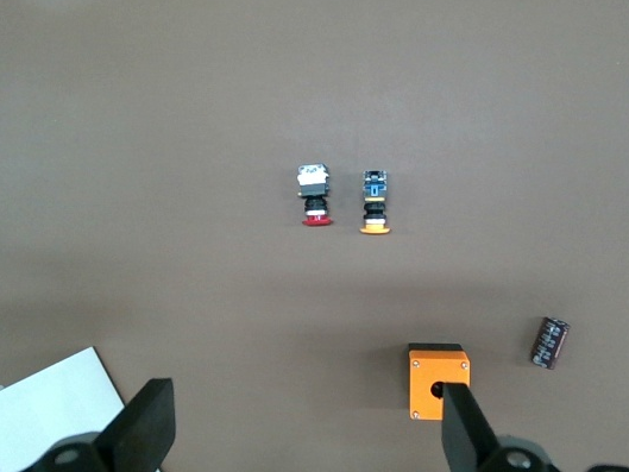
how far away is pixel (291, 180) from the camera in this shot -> 62.9 centimetres
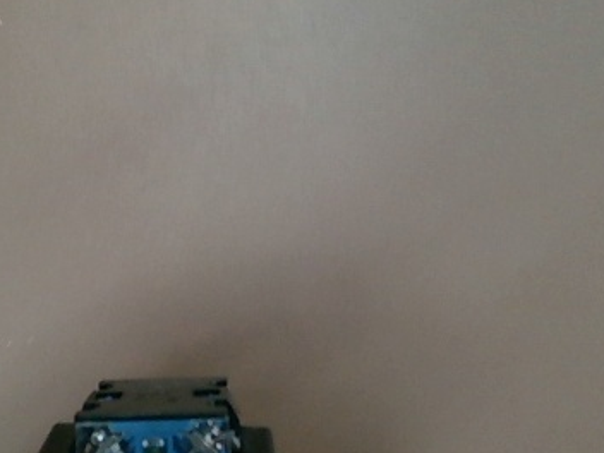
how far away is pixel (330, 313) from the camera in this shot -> 35.5 centimetres
